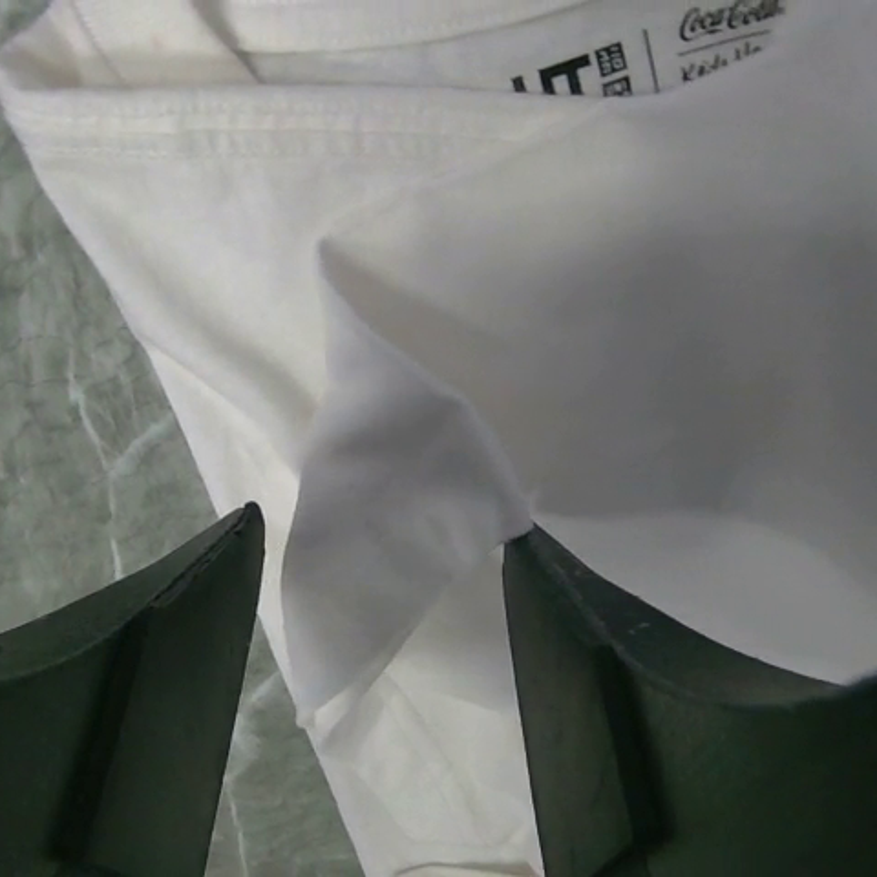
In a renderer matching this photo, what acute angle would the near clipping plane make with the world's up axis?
64°
